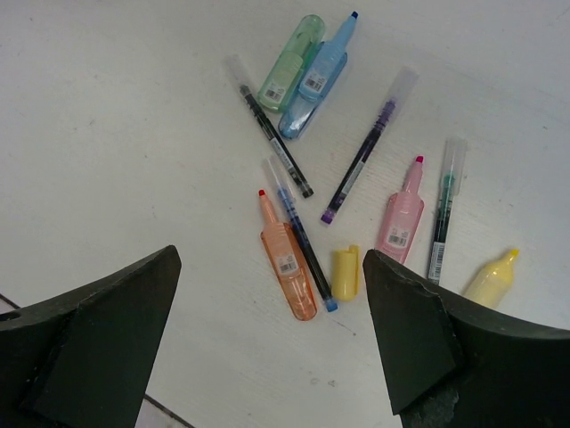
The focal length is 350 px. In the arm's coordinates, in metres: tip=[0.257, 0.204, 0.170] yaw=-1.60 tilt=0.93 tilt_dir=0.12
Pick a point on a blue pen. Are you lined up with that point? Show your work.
Blue pen: pixel (303, 243)
Where the gripper would land if lowered straight down: (310, 243)
Offset right in the picture ≈ -0.005 m
Offset up in the picture ≈ 0.000 m
Picture right, in the arm's axes = (cos(yaw), sin(yaw)) = (cos(-1.60), sin(-1.60)) = (-0.029, -1.000)
Picture up, in the arm's axes = (-sin(yaw), cos(yaw)) = (1.000, -0.029)
Move = offset right × picture right + offset up × picture up = -0.005 × (-0.029, -1.000) + 0.000 × (1.000, -0.029) = (0.000, 0.005) m
Goal = tip + move = (0.257, 0.204) + (0.000, 0.005) = (0.257, 0.209) m
Distance to move = √(0.000² + 0.005²) = 0.005 m
Lined up (within 0.02 m)? 0.005 < 0.02, so yes
